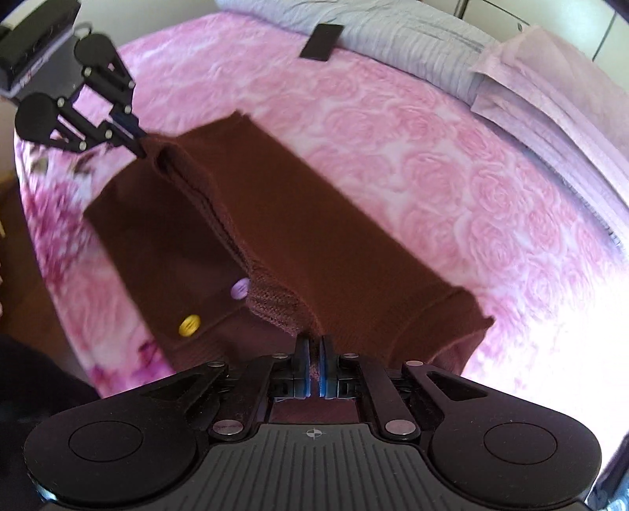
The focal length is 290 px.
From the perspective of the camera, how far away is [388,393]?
0.07 meters

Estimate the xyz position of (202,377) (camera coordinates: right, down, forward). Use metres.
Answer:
(-0.033, 0.031, 0.078)

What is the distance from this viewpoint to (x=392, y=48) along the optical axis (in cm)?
55.7

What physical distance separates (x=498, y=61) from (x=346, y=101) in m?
0.38

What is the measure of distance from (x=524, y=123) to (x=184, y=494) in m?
0.71

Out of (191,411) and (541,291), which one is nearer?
(191,411)

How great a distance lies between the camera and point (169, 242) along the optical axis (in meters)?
0.30

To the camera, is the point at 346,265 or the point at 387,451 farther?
the point at 346,265

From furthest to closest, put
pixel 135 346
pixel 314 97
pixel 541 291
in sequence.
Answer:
pixel 314 97 > pixel 541 291 > pixel 135 346

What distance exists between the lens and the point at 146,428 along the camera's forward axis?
50 mm

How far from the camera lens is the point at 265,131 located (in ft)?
1.34

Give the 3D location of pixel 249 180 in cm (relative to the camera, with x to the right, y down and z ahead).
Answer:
(-8.2, -11.4, 35.7)

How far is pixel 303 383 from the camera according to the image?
92 millimetres

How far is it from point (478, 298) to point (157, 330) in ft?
1.24

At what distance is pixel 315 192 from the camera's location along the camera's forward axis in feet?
1.19

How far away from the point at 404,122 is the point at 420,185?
0.522 feet

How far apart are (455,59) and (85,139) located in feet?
2.37

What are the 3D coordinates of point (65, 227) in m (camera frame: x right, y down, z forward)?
(-0.335, -0.058, 0.291)

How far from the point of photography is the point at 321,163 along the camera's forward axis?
0.41 meters

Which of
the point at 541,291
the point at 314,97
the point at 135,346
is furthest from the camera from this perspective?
the point at 314,97

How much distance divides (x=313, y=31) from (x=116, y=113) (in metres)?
0.60

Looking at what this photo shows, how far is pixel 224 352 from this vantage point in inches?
10.26

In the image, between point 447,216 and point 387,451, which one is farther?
point 447,216
